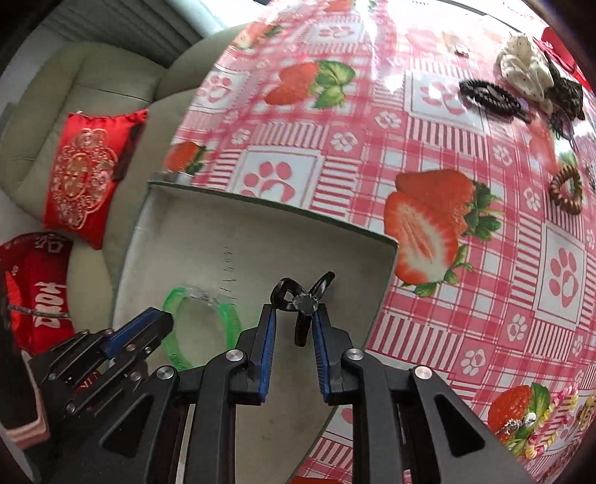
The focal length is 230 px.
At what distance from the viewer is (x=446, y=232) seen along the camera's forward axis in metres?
0.119

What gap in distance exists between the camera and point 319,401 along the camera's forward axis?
0.123 metres

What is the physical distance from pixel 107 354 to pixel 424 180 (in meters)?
0.227

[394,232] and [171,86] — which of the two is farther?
[171,86]

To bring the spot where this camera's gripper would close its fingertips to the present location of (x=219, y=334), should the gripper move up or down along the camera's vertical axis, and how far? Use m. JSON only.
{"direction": "down", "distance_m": 0.022}

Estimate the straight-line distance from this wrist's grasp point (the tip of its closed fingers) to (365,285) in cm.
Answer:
4.5

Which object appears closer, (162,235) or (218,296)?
(218,296)

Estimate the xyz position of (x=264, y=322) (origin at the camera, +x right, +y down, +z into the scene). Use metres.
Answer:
(-0.012, 0.031, 0.099)

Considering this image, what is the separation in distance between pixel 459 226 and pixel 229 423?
0.153 metres

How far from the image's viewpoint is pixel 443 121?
4.99 inches

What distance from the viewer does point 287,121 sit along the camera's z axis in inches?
6.84

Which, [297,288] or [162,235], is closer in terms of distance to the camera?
[297,288]

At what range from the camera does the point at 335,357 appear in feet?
0.251

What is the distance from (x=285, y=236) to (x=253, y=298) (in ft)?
0.152

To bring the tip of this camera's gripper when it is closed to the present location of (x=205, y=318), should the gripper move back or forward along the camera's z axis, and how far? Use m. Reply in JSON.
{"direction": "forward", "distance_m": 0.031}

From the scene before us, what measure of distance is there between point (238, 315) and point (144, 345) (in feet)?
0.228

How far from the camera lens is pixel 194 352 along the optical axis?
15.9cm

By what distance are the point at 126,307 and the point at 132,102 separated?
0.782 m

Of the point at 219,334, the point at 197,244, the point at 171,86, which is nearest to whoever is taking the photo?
the point at 219,334

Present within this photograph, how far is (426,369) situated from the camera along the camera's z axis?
0.062m

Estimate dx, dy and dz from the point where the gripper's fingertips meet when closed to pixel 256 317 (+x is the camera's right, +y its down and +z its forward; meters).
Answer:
(-0.025, 0.006, 0.018)

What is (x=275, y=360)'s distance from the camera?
0.450ft

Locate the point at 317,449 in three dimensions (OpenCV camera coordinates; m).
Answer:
(0.018, 0.141, 0.120)

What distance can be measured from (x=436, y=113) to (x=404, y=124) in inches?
1.32

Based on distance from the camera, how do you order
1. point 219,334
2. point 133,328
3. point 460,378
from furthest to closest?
point 219,334, point 133,328, point 460,378

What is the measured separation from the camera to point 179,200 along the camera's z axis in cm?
18.6

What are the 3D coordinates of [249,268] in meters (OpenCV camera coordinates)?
(-0.029, 0.010, 0.155)
